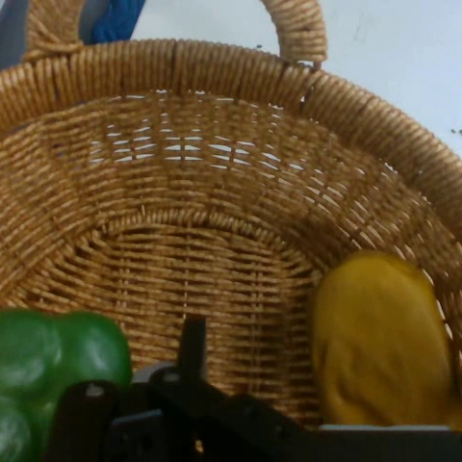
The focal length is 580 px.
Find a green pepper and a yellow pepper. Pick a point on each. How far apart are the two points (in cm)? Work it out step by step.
Green pepper: at (14, 381), depth ≈ 16.6 cm
Yellow pepper: at (380, 338), depth ≈ 19.6 cm
Offset across the image ≈ 11.1 cm
Depth offset = 19.6 - 16.6 = 3.0 cm
Distance = sqrt(offset across the image^2 + depth offset^2) = sqrt(11.1^2 + 3.0^2) = 11.5 cm
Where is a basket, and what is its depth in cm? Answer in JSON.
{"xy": [217, 143], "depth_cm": 25.0}
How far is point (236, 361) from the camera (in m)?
0.248
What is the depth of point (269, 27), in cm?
33.8
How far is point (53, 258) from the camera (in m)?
0.260
